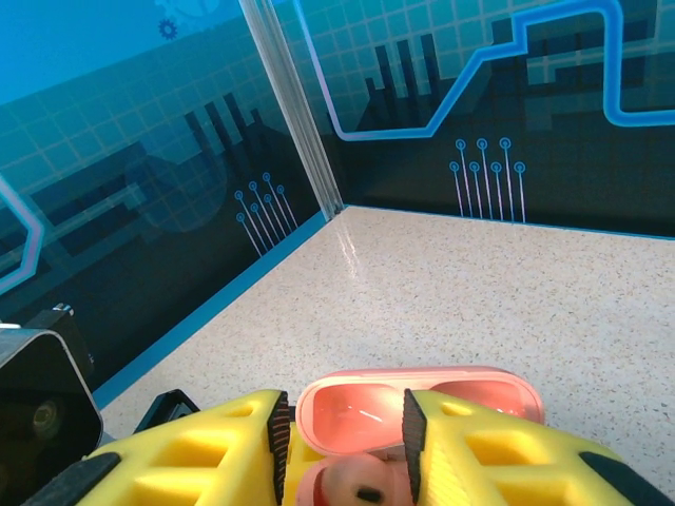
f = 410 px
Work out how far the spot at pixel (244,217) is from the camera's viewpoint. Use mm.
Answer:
Roughly 818 mm.
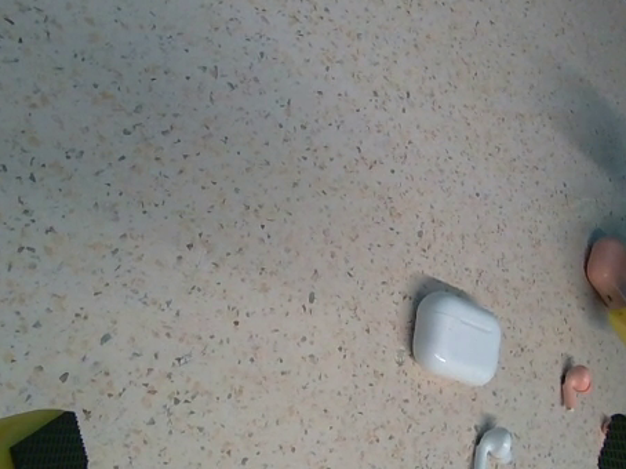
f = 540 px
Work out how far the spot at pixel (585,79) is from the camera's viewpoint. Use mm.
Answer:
Roughly 457 mm.
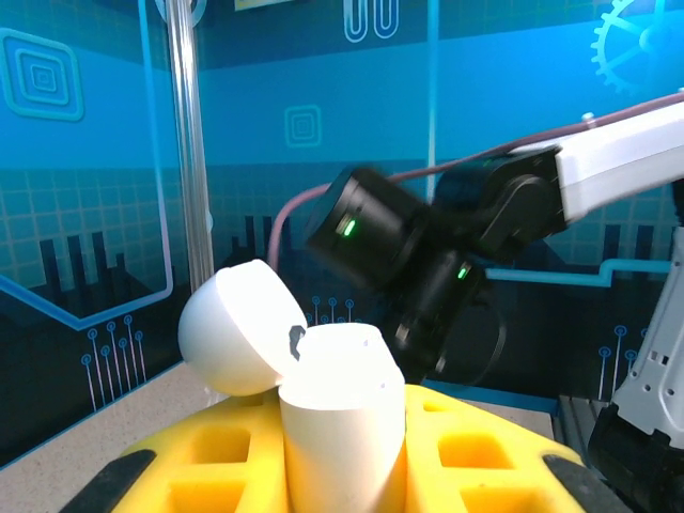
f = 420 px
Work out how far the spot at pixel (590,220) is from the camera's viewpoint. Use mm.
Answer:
Roughly 643 mm.
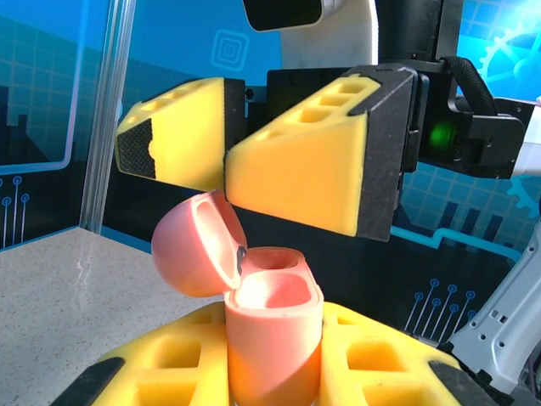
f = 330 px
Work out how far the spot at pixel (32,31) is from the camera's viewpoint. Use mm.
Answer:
Roughly 569 mm.
